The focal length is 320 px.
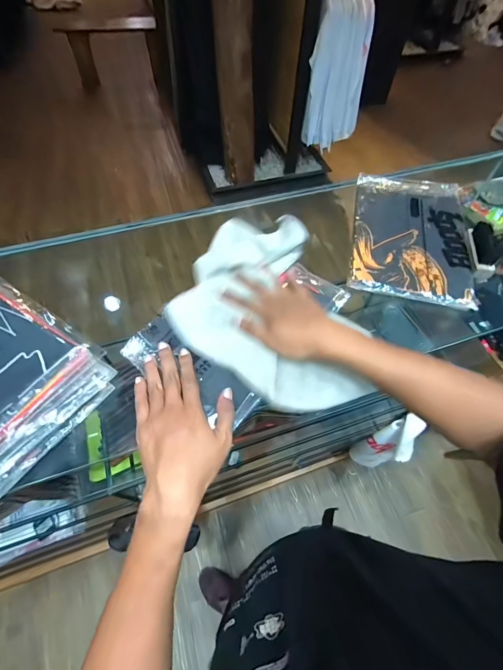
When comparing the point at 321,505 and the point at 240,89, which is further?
the point at 240,89

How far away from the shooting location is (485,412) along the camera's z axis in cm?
34.9

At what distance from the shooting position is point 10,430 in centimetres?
33.5

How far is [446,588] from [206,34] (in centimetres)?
261.7

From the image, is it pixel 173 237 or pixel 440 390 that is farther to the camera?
pixel 173 237

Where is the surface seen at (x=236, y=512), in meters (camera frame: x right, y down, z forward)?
(-0.063, 0.750, 1.341)

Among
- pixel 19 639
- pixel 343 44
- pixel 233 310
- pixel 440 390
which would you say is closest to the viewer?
pixel 440 390

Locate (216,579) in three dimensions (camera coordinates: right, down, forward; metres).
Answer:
(-0.134, 0.941, 1.222)

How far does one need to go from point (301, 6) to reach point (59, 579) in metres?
2.99

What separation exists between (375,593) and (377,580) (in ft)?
0.05

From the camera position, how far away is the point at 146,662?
0.964 feet

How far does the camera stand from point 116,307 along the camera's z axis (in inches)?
95.37

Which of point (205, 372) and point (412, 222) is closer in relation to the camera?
point (205, 372)

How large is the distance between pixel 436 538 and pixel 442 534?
0.04 meters

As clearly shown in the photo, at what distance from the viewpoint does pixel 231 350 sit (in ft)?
1.39

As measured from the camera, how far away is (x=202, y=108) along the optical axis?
2.17 meters

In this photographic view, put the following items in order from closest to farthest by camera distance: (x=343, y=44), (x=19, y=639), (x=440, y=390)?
(x=440, y=390)
(x=19, y=639)
(x=343, y=44)

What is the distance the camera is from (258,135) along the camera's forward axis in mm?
2359

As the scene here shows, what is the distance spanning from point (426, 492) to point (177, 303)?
1.48 meters

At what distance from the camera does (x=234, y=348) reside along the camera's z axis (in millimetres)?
426

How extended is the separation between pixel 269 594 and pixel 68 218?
240.8 cm

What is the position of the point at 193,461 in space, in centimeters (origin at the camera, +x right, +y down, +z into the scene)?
(-6.2, 13.5, 33.9)

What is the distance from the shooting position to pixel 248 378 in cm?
40.4
